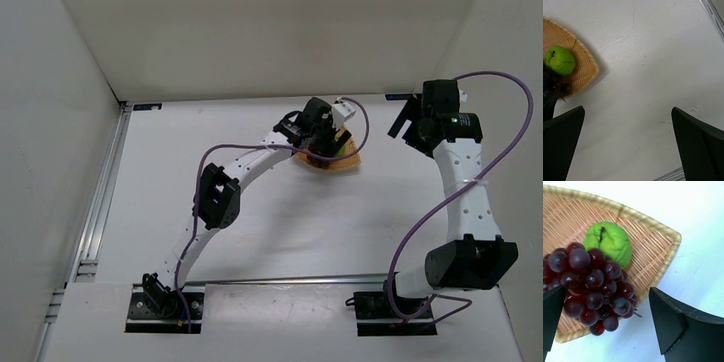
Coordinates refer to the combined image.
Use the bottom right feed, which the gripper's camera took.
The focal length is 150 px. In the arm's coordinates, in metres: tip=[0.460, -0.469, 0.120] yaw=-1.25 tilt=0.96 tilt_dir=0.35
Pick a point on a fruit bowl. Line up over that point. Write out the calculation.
Fruit bowl: at (661, 236)
Spot straight below the gripper: (606, 289)
Gap right in the image ≈ 0.074 m
Gap up in the image ≈ 0.074 m
Image right, in the arm's axes = (cos(yaw), sin(yaw)) = (cos(-1.25), sin(-1.25)) = (0.315, -0.949)
Image up, in the arm's axes = (-sin(yaw), cos(yaw)) = (0.949, 0.315)
Move = gap right × image right + gap up × image up = 0.074 × (0.315, -0.949) + 0.074 × (0.949, 0.315) = (0.094, -0.047) m
New position = tip + move = (0.460, -0.469) + (0.094, -0.047) = (0.554, -0.516) m
Distance to move = √(0.094² + (-0.047)²) = 0.105 m
Lined up already (within 0.02 m)? 0.105 ≥ 0.02, so no
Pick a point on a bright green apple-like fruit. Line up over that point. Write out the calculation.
Bright green apple-like fruit: at (608, 243)
Spot straight below the gripper: (606, 289)
Gap right in the image ≈ 0.002 m
Gap up in the image ≈ 0.055 m
Image right, in the arm's axes = (cos(yaw), sin(yaw)) = (cos(-1.25), sin(-1.25)) = (0.315, -0.949)
Image up, in the arm's axes = (-sin(yaw), cos(yaw)) = (0.949, 0.315)
Move = gap right × image right + gap up × image up = 0.002 × (0.315, -0.949) + 0.055 × (0.949, 0.315) = (0.053, 0.015) m
New position = tip + move = (0.460, -0.469) + (0.053, 0.015) = (0.513, -0.454) m
Distance to move = √(0.053² + 0.015²) = 0.055 m
Lined up already (within 0.02 m)? 0.055 ≥ 0.02, so no
